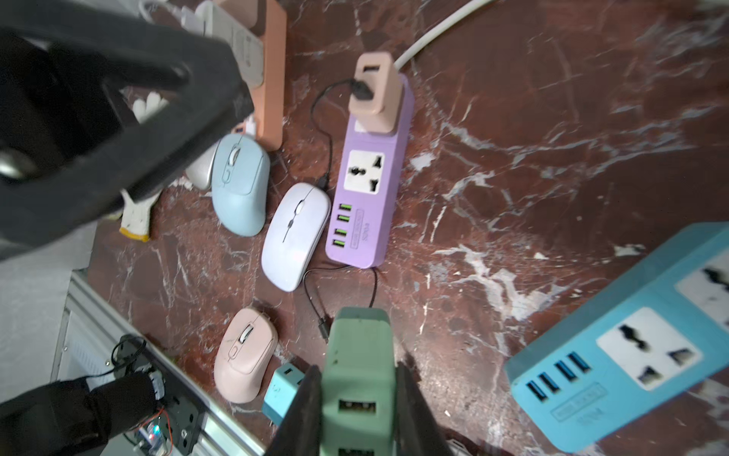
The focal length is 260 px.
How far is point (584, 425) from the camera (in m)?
0.161
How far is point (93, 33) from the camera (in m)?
0.072
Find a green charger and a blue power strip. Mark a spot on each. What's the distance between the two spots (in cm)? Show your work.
Green charger: pixel (358, 376), depth ≈ 7.9 cm
Blue power strip: pixel (644, 341), depth ≈ 15.1 cm
Gap across the image ≈ 17.1 cm
Depth gap = 15.1 − 7.9 = 7.2 cm
Straight-line distance = √(gap across the image² + depth gap²) = √(17.1² + 7.2²) = 18.6 cm
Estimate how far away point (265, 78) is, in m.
0.279
